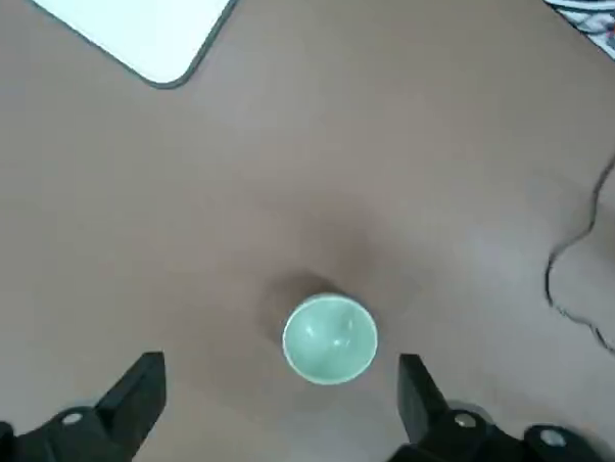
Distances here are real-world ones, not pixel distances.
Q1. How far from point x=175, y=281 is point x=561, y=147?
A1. 21.3 inches

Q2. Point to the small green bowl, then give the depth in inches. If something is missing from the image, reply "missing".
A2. x=331, y=339, 21.2 inches

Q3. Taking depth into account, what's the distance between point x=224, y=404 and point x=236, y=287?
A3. 7.1 inches

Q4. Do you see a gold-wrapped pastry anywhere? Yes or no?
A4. No

